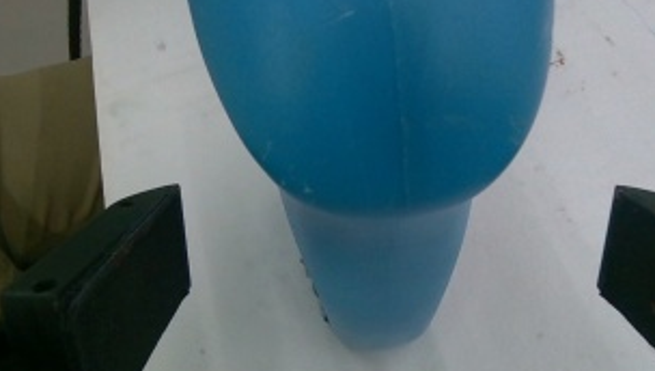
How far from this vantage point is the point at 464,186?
6.2 cm

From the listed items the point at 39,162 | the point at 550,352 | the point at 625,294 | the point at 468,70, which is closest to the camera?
the point at 468,70

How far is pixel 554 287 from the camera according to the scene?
0.19m

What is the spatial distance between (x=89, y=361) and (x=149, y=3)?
281 mm

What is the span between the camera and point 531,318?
0.19 m

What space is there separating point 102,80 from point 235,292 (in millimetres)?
150

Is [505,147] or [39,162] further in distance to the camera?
[39,162]

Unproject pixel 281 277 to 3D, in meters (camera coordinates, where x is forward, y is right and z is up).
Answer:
(0.208, -0.020, -0.040)

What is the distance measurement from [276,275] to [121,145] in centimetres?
11.1

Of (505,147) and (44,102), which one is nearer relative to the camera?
(505,147)

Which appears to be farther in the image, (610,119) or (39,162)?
(39,162)

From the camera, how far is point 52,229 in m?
0.43

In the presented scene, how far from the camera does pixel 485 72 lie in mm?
55

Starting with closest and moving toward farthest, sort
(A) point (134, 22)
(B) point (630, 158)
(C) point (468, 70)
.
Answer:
(C) point (468, 70), (B) point (630, 158), (A) point (134, 22)

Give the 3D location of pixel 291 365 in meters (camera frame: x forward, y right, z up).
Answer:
(0.191, -0.014, -0.073)

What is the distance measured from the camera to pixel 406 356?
0.617ft

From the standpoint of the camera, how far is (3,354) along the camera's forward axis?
0.206 ft

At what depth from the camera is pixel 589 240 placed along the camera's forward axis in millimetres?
201

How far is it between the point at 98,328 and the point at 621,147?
0.23 metres

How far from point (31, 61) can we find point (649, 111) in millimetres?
1261

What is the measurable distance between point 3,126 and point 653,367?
0.48 m

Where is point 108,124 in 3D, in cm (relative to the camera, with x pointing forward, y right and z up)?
(25.5, -11.7, 3.3)

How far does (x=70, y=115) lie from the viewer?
0.43 metres
